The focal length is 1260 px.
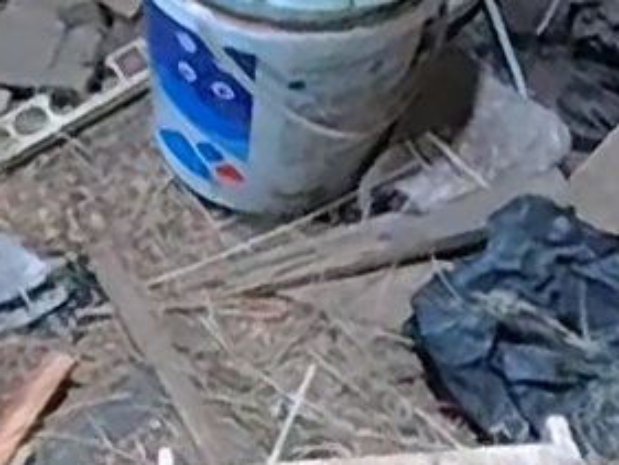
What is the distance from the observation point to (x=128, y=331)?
1197 millimetres

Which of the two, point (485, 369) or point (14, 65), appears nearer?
point (485, 369)

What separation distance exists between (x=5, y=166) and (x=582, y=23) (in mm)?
653

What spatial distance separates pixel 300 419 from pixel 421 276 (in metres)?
0.222

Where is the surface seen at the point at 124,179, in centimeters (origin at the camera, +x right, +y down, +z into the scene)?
(-19.5, -5.6, 132.8)

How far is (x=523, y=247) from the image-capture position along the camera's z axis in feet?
3.761

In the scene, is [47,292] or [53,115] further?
[53,115]

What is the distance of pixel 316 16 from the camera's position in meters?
1.017

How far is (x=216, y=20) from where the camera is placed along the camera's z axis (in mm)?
1021

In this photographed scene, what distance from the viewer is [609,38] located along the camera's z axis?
4.515 ft

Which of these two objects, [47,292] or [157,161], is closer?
[47,292]

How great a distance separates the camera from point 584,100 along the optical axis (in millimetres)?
1363

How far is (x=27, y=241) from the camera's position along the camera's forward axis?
4.187ft

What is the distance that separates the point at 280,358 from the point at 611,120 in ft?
1.479

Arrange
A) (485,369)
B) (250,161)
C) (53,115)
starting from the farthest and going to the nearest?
(53,115) > (250,161) > (485,369)

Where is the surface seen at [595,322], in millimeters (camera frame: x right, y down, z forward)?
(262, 82, 1155)

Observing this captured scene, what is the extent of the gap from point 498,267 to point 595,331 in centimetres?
10.7

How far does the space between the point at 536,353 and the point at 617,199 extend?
0.829 ft

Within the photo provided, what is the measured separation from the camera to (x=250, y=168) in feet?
3.993

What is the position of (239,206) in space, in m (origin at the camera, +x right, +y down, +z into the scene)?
(-0.071, -0.027, 1.265)

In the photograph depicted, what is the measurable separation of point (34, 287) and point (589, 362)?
0.518 metres

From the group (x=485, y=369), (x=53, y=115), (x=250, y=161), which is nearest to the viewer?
(x=485, y=369)

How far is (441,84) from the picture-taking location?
1.504 m
